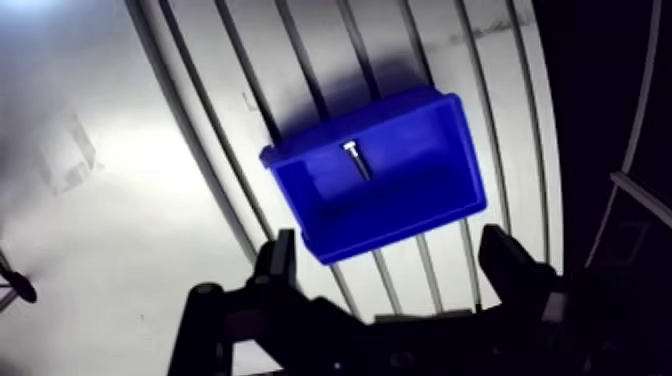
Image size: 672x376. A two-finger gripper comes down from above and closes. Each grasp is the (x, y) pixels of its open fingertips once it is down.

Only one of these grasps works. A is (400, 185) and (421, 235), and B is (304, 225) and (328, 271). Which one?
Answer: A

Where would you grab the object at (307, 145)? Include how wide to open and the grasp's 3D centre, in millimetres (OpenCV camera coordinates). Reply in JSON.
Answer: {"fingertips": [[441, 161], [483, 149]], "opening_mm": 39, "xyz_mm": [122, -32, 314]}

